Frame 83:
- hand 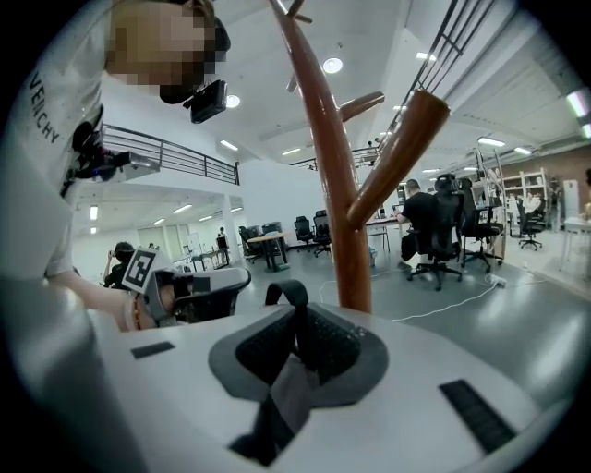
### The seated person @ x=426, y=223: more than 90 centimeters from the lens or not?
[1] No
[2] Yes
2

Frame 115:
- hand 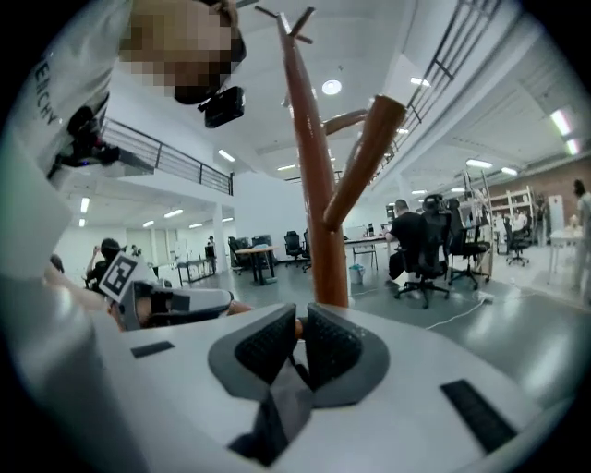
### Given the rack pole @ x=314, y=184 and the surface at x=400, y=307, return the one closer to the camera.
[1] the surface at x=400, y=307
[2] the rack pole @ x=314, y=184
2

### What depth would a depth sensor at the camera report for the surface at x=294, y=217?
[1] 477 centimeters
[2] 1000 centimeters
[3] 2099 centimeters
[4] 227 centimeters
1

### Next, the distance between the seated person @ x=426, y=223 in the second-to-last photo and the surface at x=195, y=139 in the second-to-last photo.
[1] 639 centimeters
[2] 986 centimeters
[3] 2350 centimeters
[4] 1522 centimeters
1

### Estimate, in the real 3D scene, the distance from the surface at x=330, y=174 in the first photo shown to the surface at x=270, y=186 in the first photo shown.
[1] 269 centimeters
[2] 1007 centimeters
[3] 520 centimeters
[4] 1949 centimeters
3

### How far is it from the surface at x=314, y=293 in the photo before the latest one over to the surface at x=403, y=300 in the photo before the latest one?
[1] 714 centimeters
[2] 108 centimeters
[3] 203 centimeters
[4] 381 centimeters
2

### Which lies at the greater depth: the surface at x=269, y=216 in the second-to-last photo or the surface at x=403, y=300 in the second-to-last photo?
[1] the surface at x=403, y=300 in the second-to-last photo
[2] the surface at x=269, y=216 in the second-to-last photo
2

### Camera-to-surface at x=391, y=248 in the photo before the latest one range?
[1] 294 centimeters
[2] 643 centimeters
1

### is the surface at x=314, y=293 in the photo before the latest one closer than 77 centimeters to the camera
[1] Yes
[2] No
2

